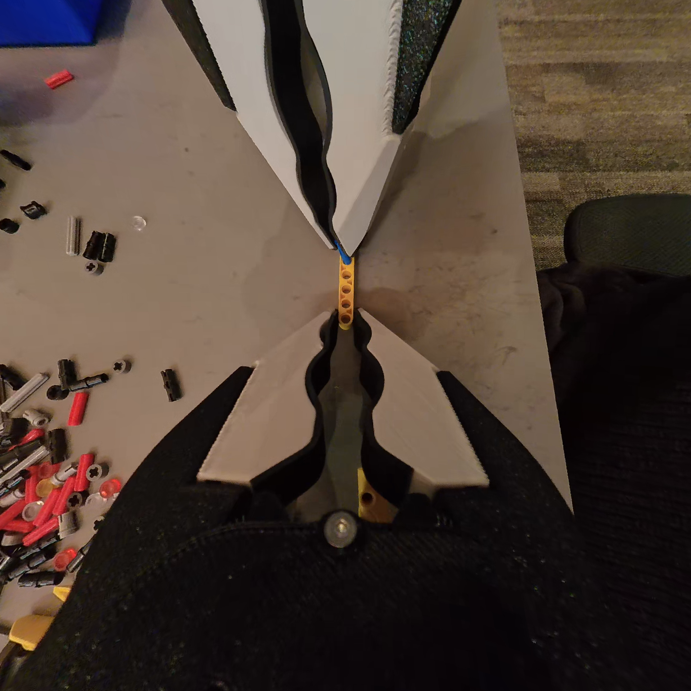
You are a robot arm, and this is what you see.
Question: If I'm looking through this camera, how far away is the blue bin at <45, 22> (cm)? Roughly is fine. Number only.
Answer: 18

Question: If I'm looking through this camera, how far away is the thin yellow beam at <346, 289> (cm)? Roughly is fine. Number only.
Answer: 15

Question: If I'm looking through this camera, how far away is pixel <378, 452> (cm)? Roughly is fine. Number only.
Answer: 7

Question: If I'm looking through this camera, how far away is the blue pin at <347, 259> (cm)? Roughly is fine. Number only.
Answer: 15

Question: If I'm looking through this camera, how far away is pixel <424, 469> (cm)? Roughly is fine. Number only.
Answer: 7

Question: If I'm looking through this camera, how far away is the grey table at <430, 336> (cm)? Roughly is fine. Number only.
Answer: 15

